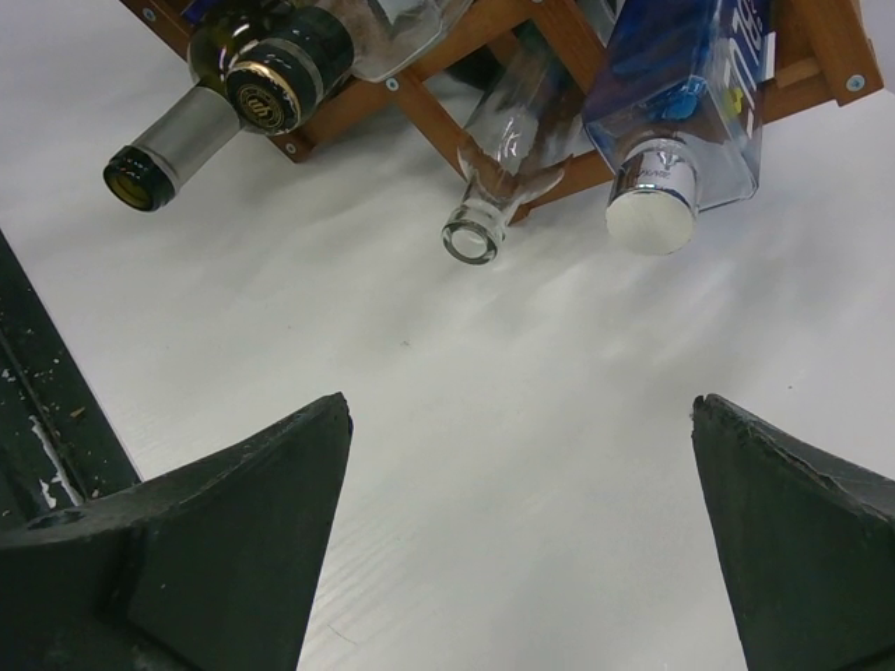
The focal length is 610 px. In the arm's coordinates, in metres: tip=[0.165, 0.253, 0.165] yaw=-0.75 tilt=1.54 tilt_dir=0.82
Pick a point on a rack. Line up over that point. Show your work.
Rack: pixel (827, 66)
Spot straight below the gripper: (477, 581)
Offset right in the image: about 0.144 m
Offset up in the image: about 0.194 m
Image right, in the arm's axes = (cos(yaw), sin(yaw)) = (cos(-0.75), sin(-0.75)) = (0.732, -0.682)
Image up, in the arm's axes = (-sin(yaw), cos(yaw)) = (0.682, 0.732)
Move = offset right * image right + offset up * image up = 0.144 * (0.732, -0.682) + 0.194 * (0.682, 0.732) = (0.238, 0.044) m
Target = tip + move = (0.165, 0.253) + (0.238, 0.044) = (0.403, 0.297) m
Length of the move = sqrt(0.238^2 + 0.044^2) = 0.242 m
Lined up already (within 0.02 m)? 0.242 >= 0.02, so no
